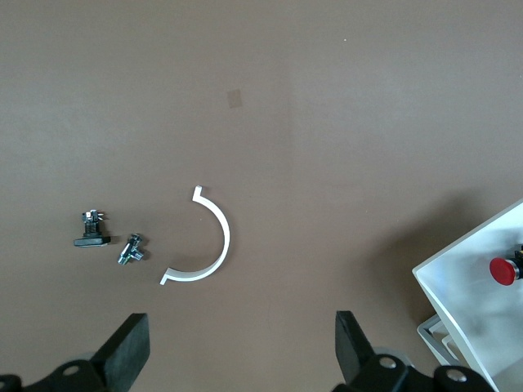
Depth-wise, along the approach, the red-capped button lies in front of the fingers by 26.4cm.
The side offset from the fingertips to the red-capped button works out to 34.0cm to the right.
